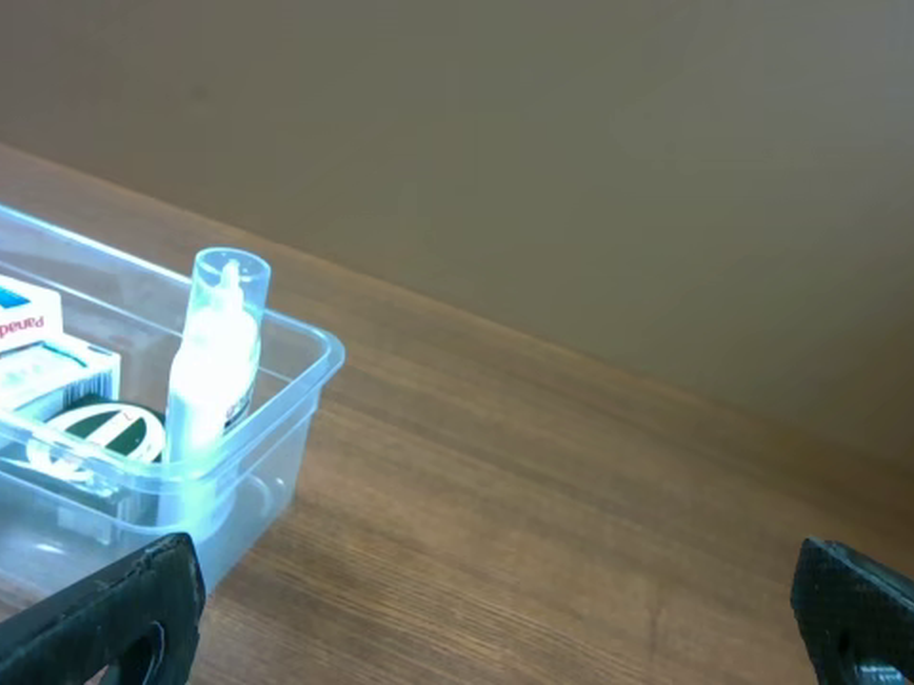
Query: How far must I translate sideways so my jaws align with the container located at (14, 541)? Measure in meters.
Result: 0.224 meters to the left
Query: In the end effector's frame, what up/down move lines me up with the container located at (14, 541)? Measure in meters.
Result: 0.124 meters down
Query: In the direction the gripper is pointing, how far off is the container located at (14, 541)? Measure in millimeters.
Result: 138 millimeters
